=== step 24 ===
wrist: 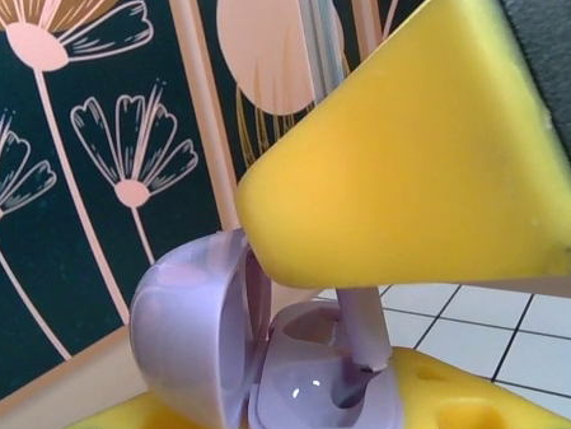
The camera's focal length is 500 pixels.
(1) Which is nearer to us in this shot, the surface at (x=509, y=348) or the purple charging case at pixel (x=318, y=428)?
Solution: It's the purple charging case at pixel (x=318, y=428).
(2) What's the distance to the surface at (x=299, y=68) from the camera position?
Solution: That's 78.6 centimeters.
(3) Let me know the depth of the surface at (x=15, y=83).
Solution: Roughly 46.5 centimeters.
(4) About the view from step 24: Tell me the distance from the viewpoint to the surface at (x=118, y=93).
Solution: Maybe 54.6 centimeters.
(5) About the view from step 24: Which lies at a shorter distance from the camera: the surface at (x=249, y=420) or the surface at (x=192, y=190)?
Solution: The surface at (x=249, y=420), by the look of it.
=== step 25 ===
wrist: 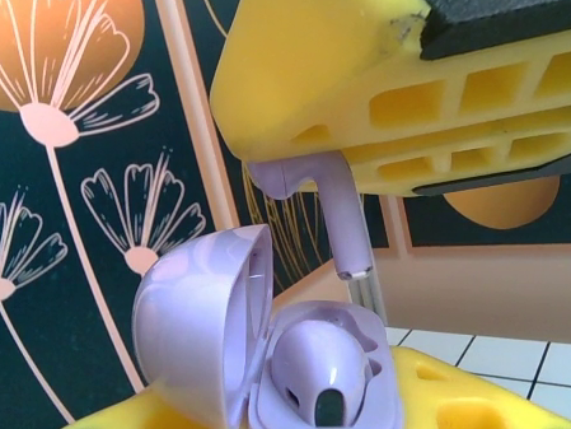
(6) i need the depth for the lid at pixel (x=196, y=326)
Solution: Looks like 7.1 centimeters.
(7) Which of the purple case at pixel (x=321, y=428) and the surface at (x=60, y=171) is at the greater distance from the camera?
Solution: The surface at (x=60, y=171) is further.
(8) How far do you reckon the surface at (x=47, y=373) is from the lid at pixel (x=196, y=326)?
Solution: They're about 48.9 centimeters apart.
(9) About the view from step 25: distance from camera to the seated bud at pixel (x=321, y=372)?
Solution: I'd say 7.2 centimeters.
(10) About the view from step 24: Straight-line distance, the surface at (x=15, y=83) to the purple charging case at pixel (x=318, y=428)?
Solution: roughly 49.5 centimeters
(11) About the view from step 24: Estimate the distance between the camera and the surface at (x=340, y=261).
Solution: 6.0 centimeters from the camera.
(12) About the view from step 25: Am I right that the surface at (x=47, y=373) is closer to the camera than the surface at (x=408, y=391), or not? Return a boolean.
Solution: False
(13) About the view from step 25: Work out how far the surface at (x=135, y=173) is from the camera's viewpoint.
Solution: 57.3 centimeters from the camera.
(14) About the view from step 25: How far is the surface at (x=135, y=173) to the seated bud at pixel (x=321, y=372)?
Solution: 53.4 centimeters or so.
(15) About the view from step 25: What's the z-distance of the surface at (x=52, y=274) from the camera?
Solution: Close to 49.9 centimeters.
